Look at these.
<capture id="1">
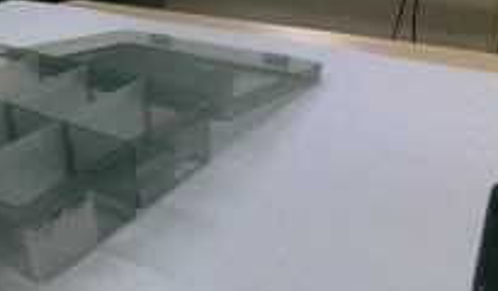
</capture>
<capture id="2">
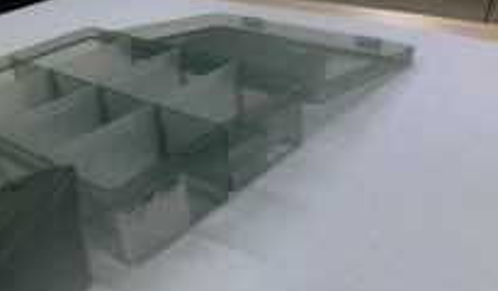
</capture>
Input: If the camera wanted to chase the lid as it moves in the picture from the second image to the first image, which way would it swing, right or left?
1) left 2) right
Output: 1
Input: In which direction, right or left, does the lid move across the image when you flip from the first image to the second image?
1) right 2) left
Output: 1
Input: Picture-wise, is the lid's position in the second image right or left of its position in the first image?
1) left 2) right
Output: 2
